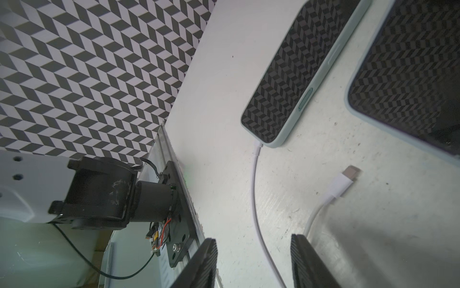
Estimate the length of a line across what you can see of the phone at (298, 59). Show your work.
Real size ≈ 5.1 cm
Opposite edges: (279, 48), (324, 76)
Size in pixels = √((324 - 279)² + (76 - 48)²) = 53 px
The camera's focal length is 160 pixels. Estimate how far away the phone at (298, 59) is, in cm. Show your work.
Distance = focal length × real size / size in pixels = 160 × 5.1 / 53 = 15.4 cm
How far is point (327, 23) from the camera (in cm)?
14.1
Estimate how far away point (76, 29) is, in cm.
33.2
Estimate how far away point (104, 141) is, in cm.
45.7
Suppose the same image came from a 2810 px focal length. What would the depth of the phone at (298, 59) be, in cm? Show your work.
Distance = focal length × real size / size in pixels = 2810 × 5.1 / 53 = 270.4 cm
